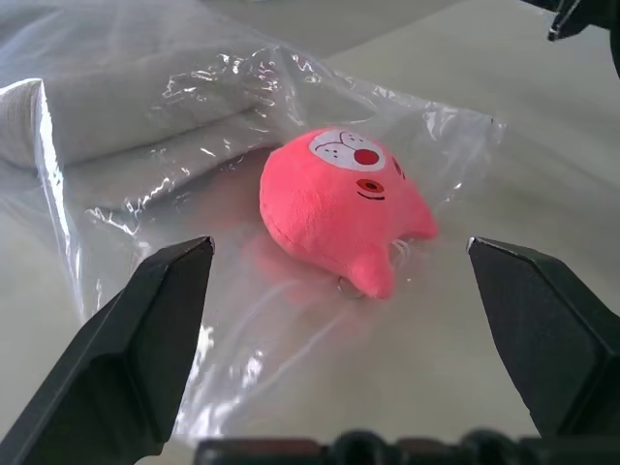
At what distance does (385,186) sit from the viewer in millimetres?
182

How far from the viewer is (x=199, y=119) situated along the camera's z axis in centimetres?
21.4

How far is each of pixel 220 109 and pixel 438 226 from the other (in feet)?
0.47

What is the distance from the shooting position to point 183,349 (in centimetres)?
7.7

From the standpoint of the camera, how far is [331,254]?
0.561ft

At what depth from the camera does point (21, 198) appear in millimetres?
178

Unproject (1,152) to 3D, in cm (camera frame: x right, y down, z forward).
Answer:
(-14.9, -3.9, 18.2)

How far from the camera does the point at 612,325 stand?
62 mm

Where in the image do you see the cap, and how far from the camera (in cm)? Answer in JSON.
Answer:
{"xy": [117, 107], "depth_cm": 19.1}

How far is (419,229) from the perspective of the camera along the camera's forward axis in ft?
0.66

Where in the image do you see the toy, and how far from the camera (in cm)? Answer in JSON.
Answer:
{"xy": [340, 209], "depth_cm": 16.9}

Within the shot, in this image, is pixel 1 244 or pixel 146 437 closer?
pixel 146 437

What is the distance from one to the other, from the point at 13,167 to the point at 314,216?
150 mm

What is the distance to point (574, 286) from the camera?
7.0cm

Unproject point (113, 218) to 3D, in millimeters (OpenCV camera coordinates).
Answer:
(-92, -7, 177)

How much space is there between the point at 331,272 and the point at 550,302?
0.423 feet

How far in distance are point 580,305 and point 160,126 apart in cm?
19.9

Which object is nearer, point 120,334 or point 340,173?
point 120,334
